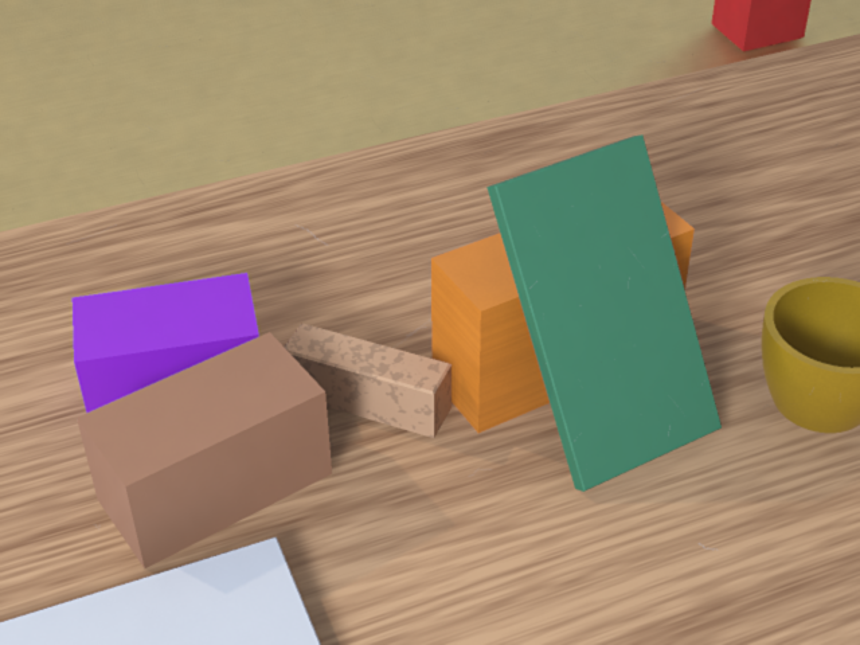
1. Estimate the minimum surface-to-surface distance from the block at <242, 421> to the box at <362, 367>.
1 cm
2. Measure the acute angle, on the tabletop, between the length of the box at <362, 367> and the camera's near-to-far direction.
67 deg
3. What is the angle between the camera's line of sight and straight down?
49 deg
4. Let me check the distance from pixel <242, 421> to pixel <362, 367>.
6 cm
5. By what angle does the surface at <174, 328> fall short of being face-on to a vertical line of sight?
0 deg
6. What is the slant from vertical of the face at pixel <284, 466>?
0 deg
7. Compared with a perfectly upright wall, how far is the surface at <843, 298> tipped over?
4 deg
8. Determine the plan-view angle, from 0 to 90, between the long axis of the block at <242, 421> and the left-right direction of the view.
35 deg
